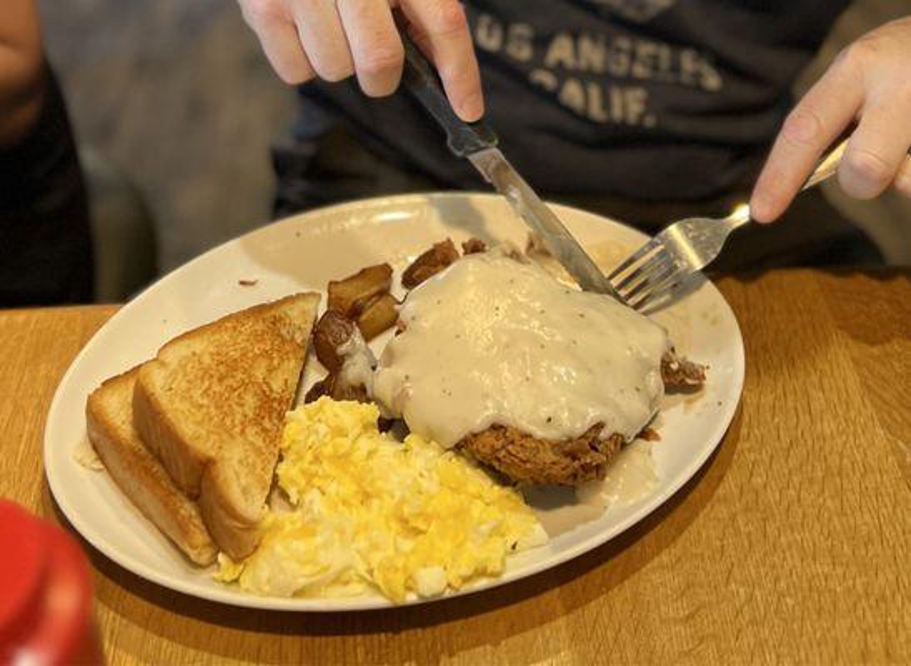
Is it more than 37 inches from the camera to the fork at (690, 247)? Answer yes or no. No
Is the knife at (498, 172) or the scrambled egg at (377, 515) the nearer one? The scrambled egg
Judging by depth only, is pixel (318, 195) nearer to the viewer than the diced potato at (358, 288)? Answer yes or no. No
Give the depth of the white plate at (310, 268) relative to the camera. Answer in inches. 31.2 inches
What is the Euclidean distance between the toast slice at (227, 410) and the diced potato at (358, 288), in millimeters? 104 millimeters
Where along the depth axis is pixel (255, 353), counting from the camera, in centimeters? 71.4 centimeters
